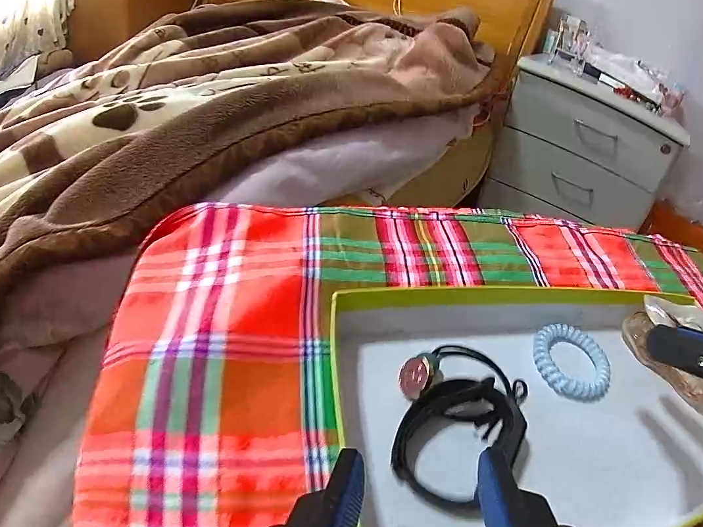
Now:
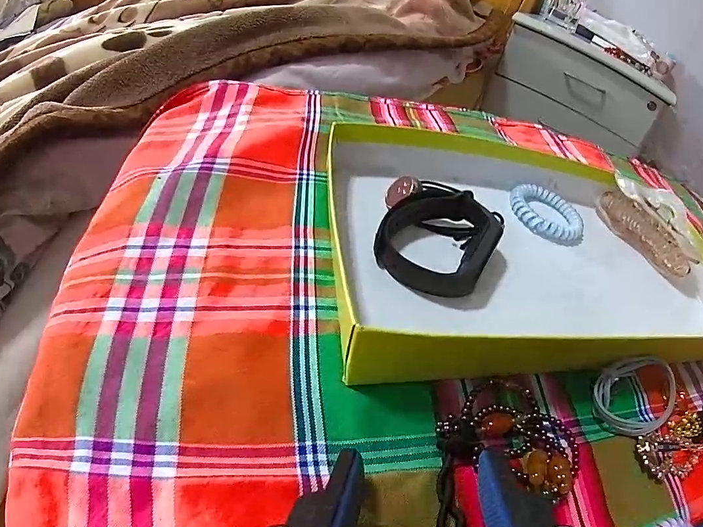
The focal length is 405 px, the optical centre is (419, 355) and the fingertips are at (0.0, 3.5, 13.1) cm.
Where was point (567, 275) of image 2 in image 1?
[595, 449]
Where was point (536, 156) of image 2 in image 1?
[559, 292]
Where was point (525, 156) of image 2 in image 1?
[548, 294]
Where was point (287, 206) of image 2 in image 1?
[293, 401]
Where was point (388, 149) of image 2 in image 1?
[398, 312]
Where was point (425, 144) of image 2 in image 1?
[438, 301]
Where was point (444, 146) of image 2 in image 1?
[460, 300]
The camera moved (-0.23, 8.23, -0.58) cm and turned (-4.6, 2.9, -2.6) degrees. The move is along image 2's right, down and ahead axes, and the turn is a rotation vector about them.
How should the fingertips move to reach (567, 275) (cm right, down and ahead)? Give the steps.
Match in image 1: (595, 449)
Lens distortion: too large to triangulate
Estimated depth ≈ 22.0 cm
Right of the camera ≈ 8.6 cm
Down from the camera ≈ -4.6 cm
From the fingertips = (right, down, depth) − fingertips = (8.6, -4.6, 22.0) − (0.0, 3.5, 13.1) = (8.6, -8.1, 8.9) cm
Between the fingers? no
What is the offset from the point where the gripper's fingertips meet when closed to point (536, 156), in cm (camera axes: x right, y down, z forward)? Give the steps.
Match in image 1: (559, 292)
Lens distortion: too large to triangulate
Estimated depth ≈ 24.4 cm
Right of the camera ≈ 8.0 cm
Down from the camera ≈ -13.6 cm
From the fingertips = (right, down, depth) − fingertips = (8.0, -13.6, 24.4) − (0.0, 3.5, 13.1) = (8.0, -17.1, 11.3) cm
Between the fingers? no
